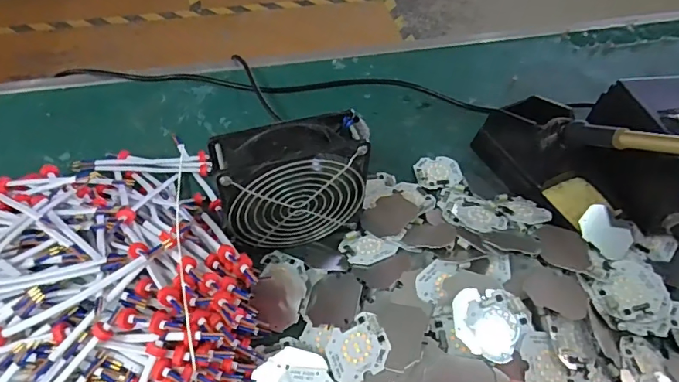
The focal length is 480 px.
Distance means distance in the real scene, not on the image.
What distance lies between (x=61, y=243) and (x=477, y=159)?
1.295 feet

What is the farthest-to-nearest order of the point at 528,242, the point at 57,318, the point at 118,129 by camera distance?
the point at 118,129 → the point at 528,242 → the point at 57,318

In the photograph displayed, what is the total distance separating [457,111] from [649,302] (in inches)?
10.81

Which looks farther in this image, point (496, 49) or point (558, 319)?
point (496, 49)

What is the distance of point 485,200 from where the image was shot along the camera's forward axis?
0.455 metres

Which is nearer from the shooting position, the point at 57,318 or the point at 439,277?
the point at 57,318

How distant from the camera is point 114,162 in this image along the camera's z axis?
47.6 cm

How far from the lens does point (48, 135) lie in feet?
1.665

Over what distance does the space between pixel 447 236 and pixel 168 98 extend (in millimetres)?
355

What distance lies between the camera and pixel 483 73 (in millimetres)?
602

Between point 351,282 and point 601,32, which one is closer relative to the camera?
point 351,282

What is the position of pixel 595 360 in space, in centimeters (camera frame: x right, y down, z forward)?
(19.1, 12.7, 35.5)

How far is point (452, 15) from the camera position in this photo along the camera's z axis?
1.974 meters

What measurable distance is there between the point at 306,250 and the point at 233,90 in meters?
0.241

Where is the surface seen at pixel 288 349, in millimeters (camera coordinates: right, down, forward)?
(-39, 121, 363)

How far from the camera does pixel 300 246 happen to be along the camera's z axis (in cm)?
43.2

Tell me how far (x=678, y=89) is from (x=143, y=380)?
53.5 cm

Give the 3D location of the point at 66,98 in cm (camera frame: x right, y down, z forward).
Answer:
(-31.1, -10.5, 54.2)

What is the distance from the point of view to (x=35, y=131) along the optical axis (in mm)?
510

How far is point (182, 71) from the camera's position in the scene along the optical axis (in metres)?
0.578

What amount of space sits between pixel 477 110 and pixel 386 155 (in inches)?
5.22

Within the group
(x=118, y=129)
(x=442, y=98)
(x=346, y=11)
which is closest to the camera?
(x=118, y=129)

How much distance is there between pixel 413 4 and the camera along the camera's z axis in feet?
6.695
